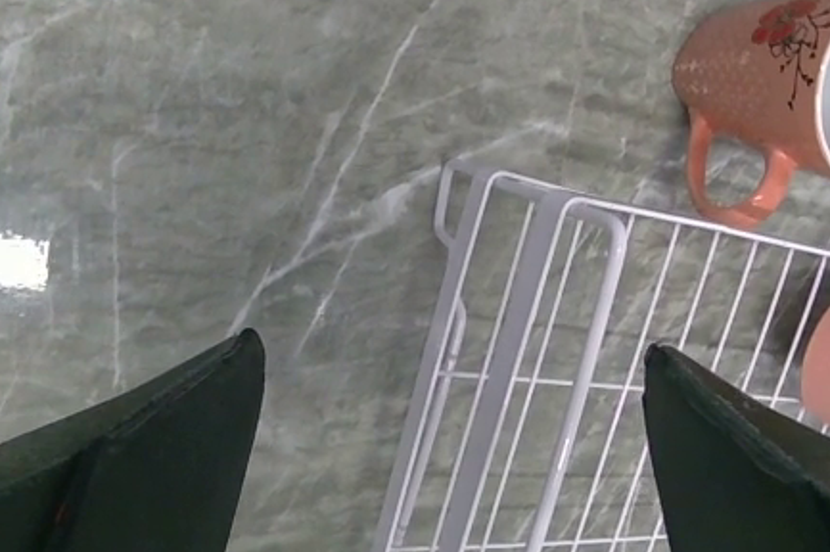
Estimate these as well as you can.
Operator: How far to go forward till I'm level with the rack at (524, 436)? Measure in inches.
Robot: 4.1 inches
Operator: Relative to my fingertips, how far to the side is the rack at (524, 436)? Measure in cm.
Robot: 2.7 centimetres to the right
